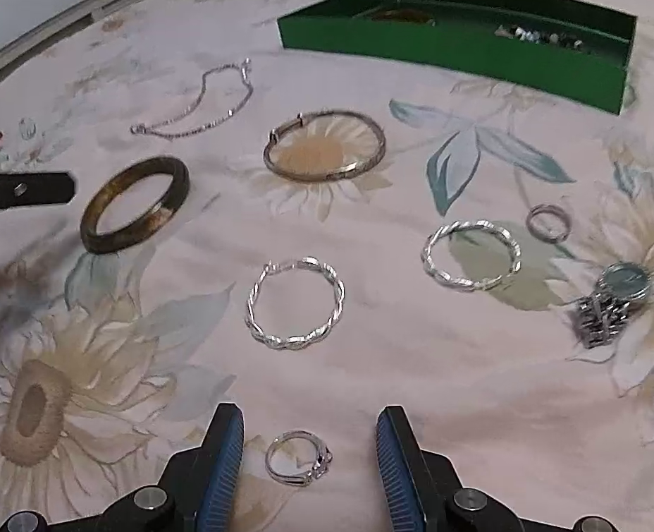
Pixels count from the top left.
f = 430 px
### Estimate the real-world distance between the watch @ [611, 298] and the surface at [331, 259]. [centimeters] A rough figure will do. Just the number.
11

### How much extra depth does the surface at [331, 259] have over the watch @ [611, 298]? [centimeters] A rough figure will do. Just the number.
4

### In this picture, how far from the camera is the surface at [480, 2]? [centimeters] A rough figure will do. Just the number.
41

